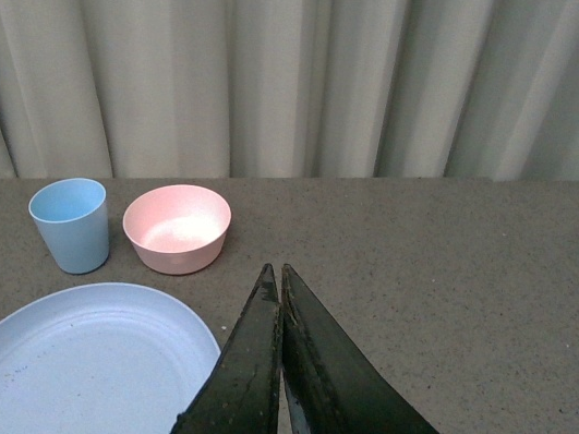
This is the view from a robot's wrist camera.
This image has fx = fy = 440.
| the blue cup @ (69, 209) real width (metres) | 0.07 |
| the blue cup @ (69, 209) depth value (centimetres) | 48 |
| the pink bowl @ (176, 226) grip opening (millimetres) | 113 |
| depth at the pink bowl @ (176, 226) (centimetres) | 53 |
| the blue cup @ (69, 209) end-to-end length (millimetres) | 101 |
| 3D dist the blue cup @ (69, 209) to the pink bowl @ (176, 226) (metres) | 0.13 |
